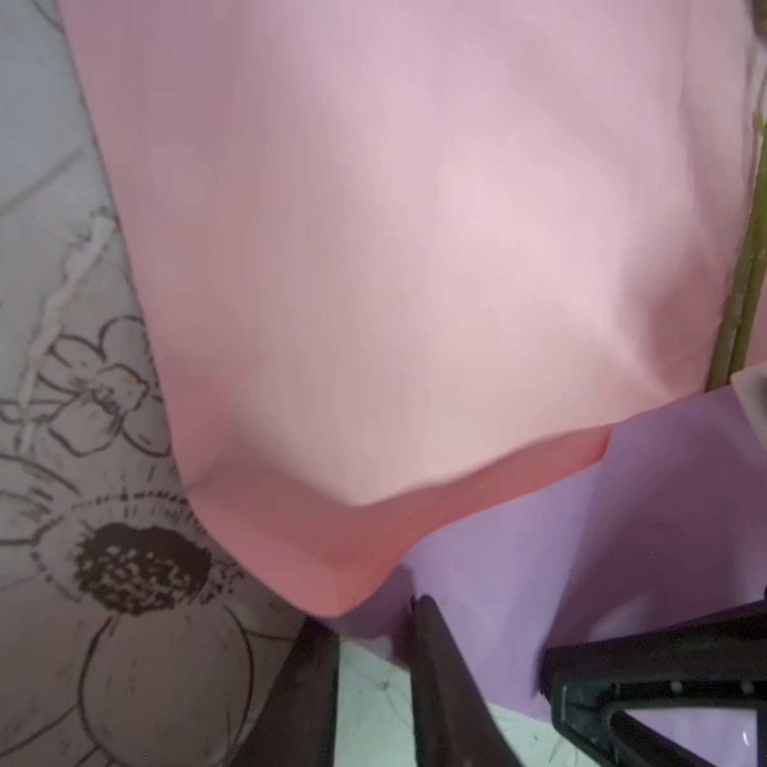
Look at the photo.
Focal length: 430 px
Measured from the fingertips, the pink paper sheet at pixel x=434, y=198 is 9.4 centimeters away.
